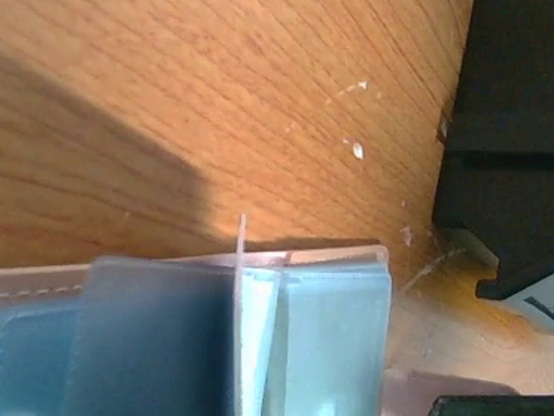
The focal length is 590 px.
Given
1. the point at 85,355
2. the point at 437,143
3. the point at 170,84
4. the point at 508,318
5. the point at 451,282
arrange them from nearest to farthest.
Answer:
1. the point at 85,355
2. the point at 170,84
3. the point at 437,143
4. the point at 451,282
5. the point at 508,318

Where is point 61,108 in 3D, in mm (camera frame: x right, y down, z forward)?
(-33, -15, 88)

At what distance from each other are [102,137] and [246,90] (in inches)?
1.56

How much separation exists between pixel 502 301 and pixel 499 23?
0.342ft

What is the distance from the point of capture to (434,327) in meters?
0.23

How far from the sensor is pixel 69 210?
0.09 metres

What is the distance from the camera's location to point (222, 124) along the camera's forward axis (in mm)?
120

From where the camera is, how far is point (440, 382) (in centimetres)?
21.5

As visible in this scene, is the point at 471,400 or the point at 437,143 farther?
the point at 437,143

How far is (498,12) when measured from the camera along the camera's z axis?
0.749ft

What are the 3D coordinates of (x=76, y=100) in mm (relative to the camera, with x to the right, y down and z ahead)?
(-31, -17, 90)

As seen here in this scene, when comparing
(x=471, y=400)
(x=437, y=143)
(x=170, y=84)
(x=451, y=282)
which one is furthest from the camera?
(x=451, y=282)

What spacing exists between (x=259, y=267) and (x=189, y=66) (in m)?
0.04

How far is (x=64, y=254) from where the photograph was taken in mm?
90

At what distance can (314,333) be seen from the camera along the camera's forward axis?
0.13 m

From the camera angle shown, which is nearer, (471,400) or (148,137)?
(148,137)

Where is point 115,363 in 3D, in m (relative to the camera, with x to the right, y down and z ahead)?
(-0.025, 0.024, 0.088)

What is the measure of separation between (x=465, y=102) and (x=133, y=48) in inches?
6.16

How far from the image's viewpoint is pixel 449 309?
0.810ft

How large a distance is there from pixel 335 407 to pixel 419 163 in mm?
96

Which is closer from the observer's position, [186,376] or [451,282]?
[186,376]

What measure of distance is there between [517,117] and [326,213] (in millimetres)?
87

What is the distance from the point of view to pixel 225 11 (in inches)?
4.63
